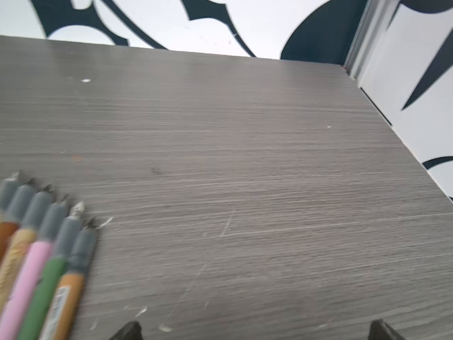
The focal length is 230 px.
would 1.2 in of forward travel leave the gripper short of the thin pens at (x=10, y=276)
yes
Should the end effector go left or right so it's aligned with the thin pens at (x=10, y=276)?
left
